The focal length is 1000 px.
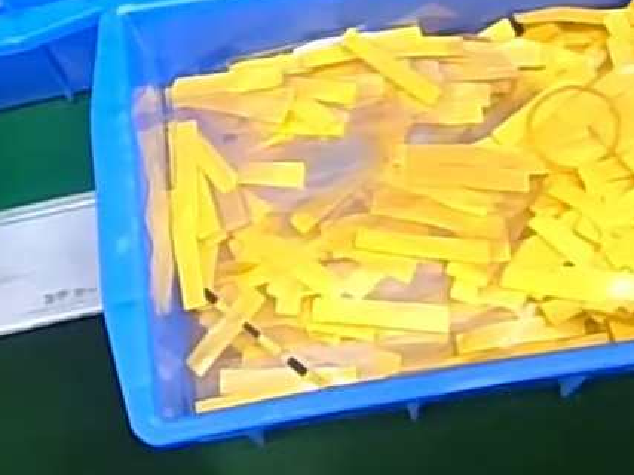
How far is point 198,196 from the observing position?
311 millimetres

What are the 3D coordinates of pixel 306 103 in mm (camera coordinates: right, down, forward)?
(-3, -43, 314)

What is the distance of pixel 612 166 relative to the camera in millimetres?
305

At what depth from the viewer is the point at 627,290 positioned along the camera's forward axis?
289mm

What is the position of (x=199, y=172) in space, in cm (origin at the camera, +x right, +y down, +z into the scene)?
(-3.7, -2.1, 31.5)

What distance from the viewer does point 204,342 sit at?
0.300 meters

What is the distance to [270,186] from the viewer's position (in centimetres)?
30.9

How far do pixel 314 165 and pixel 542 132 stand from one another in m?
0.072

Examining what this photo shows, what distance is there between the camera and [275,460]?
0.313m

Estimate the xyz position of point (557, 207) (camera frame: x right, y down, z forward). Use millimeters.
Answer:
(73, -9, 301)

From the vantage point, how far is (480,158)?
0.307 m

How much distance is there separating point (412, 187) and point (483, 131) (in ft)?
0.111

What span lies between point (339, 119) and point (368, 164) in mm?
17

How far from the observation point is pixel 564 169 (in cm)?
30.5

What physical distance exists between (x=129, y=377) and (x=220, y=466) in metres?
0.064

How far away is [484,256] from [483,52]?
0.240 ft

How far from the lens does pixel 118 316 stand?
267mm

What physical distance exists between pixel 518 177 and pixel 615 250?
0.036 m
